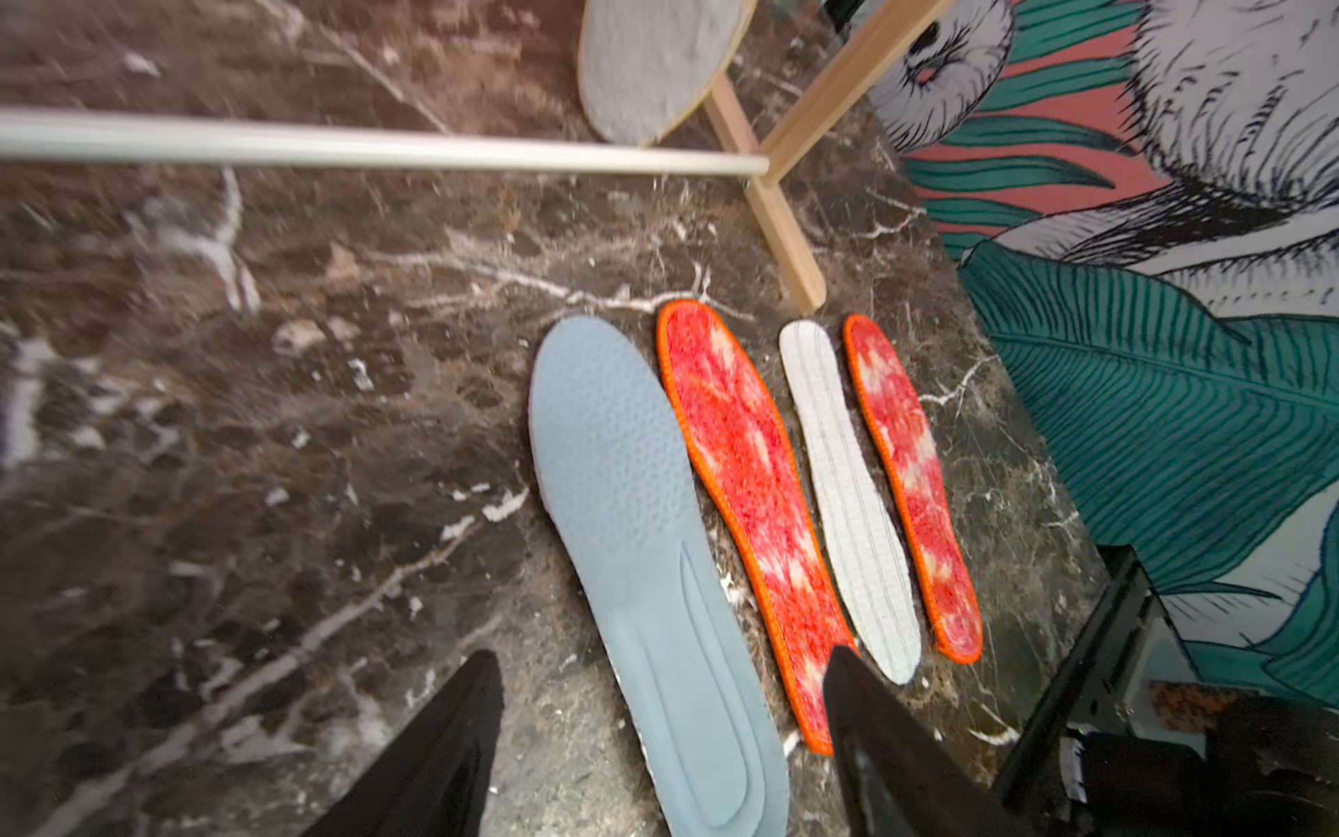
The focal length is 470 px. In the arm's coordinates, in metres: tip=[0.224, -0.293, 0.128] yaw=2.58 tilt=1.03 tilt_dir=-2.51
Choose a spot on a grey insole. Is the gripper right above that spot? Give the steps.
Grey insole: at (607, 440)
Where the gripper would land: (508, 661)
Gap right in the image ≈ 0.034 m
Gap up in the image ≈ 0.090 m
Image right, in the arm's axes = (cos(yaw), sin(yaw)) = (cos(2.58), sin(2.58)) = (-0.846, 0.533)
Image up, in the arm's axes = (-sin(yaw), cos(yaw)) = (-0.533, -0.846)
Move = gap right · image right + gap up · image up = 0.034 · (-0.846, 0.533) + 0.090 · (-0.533, -0.846) = (-0.077, -0.058) m
Target = tip + move = (0.224, -0.293) + (-0.077, -0.058) = (0.147, -0.351) m
Length of the move = √((-0.077)² + (-0.058)²) = 0.096 m
Lined up (within 0.02 m)? 0.096 ≥ 0.02, so no
